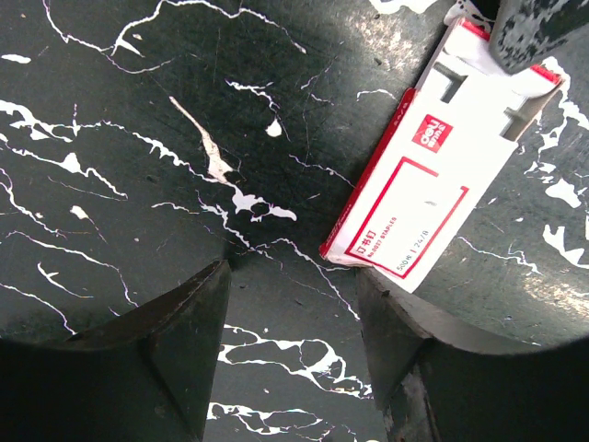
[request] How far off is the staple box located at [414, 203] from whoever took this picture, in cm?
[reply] 12.7 cm.
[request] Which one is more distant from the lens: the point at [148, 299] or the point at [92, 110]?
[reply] The point at [148, 299].
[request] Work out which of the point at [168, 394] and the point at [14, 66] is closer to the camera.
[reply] The point at [168, 394].
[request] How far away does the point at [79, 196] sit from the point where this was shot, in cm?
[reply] 14.7 cm.
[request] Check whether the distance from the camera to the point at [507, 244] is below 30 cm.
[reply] Yes.
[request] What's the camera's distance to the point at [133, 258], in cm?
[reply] 15.7 cm.
